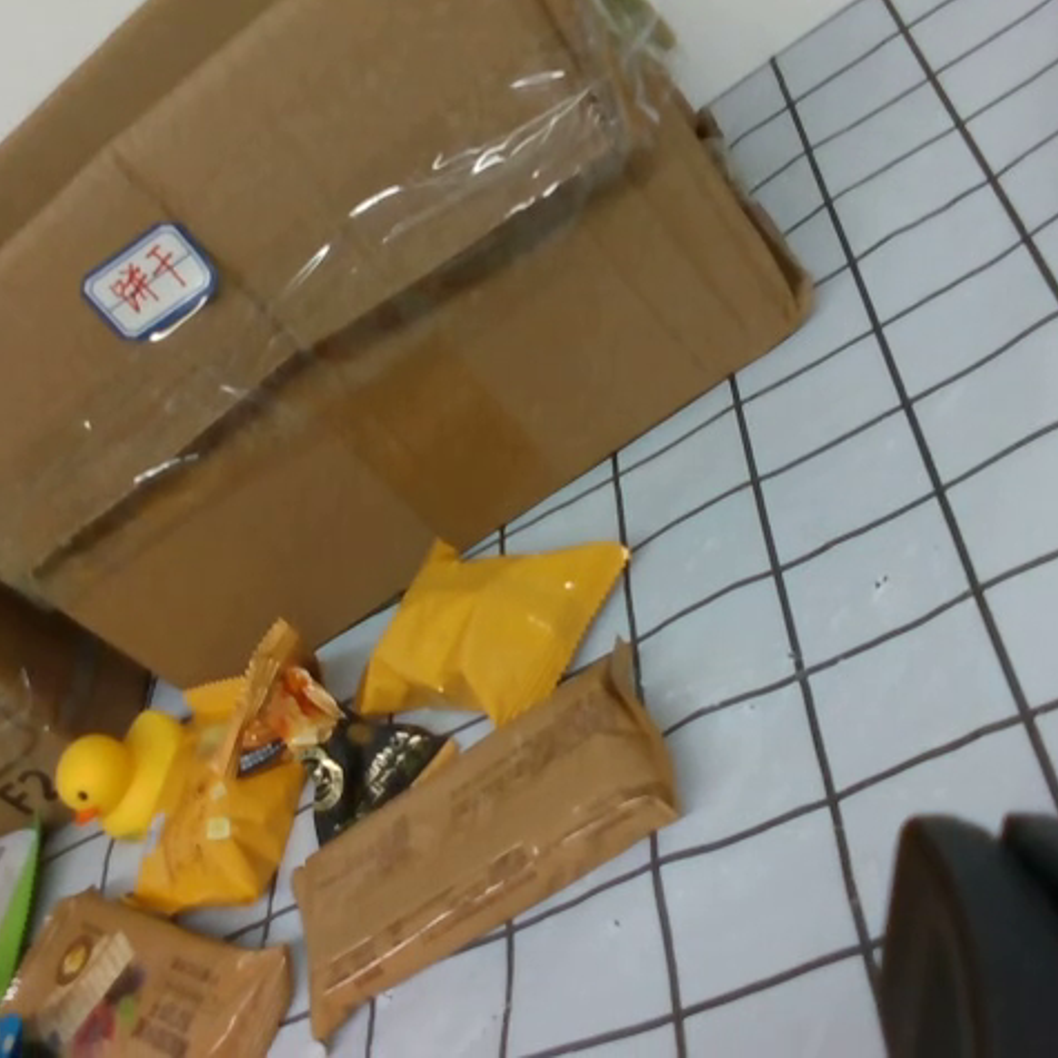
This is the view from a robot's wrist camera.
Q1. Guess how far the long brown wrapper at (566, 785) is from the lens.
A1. 36.9 centimeters.

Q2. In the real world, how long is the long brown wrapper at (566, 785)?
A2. 12.1 centimeters.

